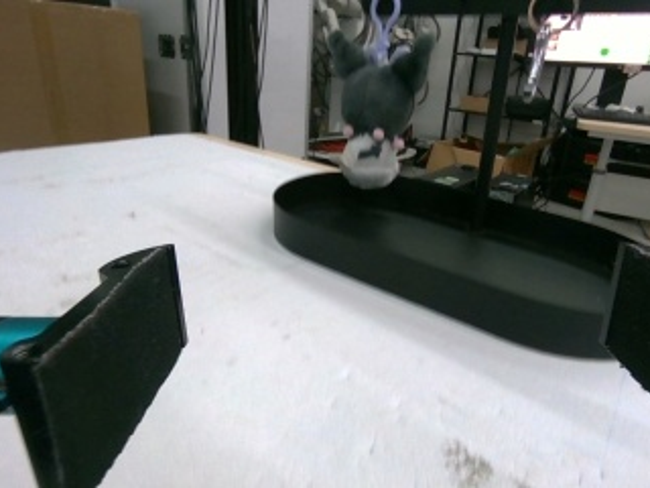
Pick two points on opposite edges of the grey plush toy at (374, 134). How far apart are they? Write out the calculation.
Real span ≈ 10.1 cm
Edges: (371, 188), (379, 64)
Apparent span = sqrt((379 - 371)^2 + (188 - 64)^2) = 124 px
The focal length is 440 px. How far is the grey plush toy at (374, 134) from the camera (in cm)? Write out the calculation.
Depth = focal length * real span / apparent span = 440 * 10.1 / 124 = 35.8 cm
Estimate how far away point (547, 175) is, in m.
2.801
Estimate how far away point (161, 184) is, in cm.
46.4
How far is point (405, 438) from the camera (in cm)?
17.6
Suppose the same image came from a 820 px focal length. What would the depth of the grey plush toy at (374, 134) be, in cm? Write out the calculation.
Depth = focal length * real span / apparent span = 820 * 10.1 / 124 = 66.8 cm
